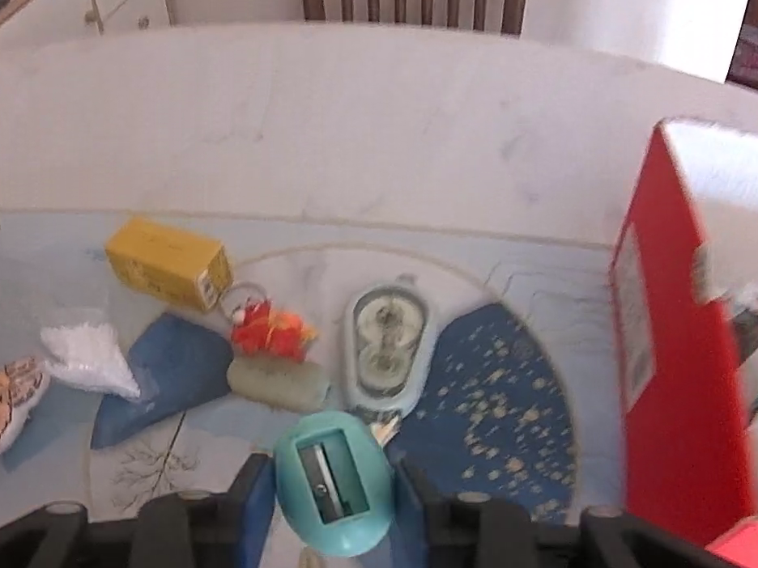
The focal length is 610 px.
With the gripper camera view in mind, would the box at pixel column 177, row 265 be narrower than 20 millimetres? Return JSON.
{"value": false}

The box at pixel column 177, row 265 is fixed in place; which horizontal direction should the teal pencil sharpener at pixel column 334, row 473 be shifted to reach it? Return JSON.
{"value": "left"}

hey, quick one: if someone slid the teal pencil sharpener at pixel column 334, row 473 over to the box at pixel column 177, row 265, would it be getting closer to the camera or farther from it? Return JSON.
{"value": "farther"}

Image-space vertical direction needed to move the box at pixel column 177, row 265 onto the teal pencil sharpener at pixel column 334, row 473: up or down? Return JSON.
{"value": "down"}

